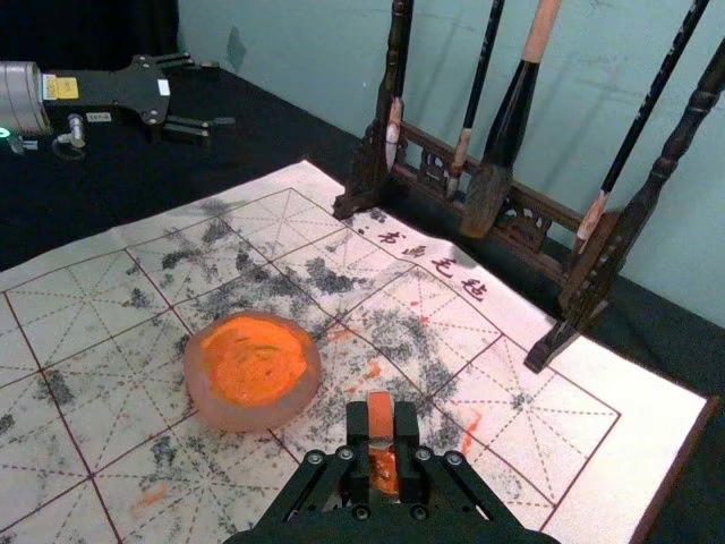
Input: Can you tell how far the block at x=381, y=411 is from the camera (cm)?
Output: 15.4 cm
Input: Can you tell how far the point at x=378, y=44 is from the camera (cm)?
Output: 55.7 cm
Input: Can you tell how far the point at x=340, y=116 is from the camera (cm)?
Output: 65.6 cm
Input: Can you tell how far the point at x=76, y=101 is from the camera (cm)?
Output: 36.0 cm
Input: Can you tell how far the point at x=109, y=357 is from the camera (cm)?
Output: 33.0 cm
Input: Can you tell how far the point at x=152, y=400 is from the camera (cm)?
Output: 30.5 cm
